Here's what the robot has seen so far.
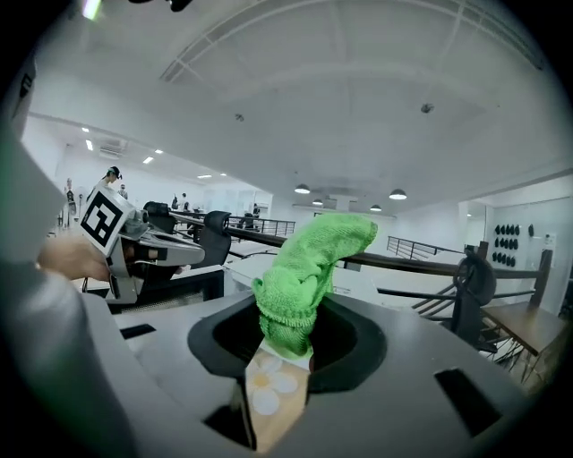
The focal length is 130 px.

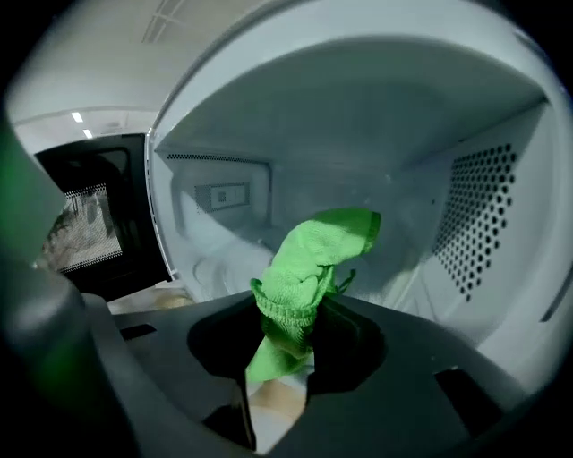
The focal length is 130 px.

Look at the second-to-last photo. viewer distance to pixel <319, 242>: 93 mm.
